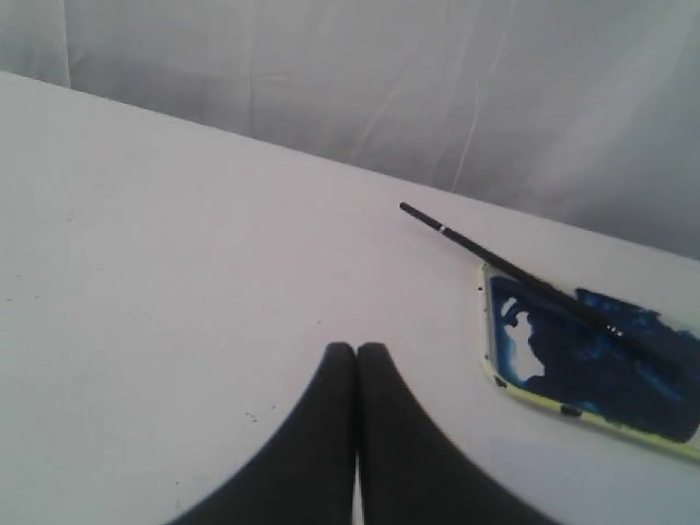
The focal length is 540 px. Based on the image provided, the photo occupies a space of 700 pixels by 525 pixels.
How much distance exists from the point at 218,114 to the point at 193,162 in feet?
0.618

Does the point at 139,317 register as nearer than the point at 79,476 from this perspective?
No

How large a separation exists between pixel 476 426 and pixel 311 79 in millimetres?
538

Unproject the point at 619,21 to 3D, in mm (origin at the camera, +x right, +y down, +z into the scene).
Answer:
(332, -265, 667)

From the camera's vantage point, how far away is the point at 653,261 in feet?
2.320

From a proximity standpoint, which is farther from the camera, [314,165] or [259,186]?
[314,165]

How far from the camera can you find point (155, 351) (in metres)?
0.363

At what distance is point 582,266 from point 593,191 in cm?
19.6

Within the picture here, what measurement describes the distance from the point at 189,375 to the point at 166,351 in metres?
0.027

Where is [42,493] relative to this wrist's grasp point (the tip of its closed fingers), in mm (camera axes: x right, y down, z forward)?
(-152, 94, 146)

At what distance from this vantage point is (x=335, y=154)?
81.0 cm

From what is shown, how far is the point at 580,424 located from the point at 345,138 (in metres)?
0.516

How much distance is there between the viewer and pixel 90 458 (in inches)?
11.31

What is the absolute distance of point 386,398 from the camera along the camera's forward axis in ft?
0.296

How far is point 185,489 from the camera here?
0.938ft

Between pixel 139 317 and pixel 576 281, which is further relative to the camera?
pixel 576 281

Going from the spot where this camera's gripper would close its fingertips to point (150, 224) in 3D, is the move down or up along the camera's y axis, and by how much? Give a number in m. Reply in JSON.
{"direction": "up", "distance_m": 0.044}

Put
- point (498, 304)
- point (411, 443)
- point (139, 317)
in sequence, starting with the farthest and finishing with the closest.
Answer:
point (498, 304) → point (139, 317) → point (411, 443)

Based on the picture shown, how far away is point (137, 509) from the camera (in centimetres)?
27.1

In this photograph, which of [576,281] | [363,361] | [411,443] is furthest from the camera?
[576,281]

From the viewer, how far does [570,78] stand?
71.0cm

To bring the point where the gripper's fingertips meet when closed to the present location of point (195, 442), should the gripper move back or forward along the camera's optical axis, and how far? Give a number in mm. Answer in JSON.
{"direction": "forward", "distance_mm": 192}

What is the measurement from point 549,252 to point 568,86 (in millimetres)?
231

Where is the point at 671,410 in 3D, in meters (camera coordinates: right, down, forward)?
(0.262, 0.141, 0.444)

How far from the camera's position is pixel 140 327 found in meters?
0.379

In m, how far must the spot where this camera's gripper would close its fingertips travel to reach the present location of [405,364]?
0.304

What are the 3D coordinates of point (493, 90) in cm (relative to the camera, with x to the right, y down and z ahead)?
(19.5, -19.9, 73.0)
